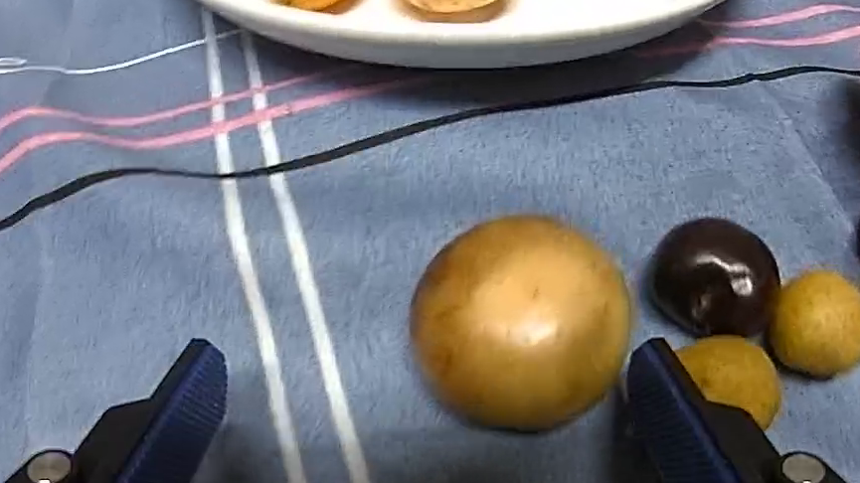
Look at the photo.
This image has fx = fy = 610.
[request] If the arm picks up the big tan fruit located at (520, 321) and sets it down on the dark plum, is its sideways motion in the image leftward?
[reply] no
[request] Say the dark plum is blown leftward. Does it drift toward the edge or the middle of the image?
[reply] the middle
